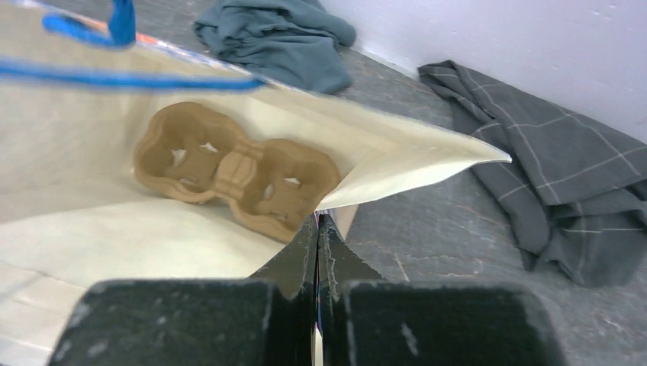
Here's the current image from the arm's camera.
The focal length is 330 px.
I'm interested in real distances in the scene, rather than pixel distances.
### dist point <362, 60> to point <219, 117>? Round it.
I get 12 inches.

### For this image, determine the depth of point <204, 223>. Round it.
Maybe 12 inches.

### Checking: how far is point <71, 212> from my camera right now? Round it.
Looks like 11 inches.

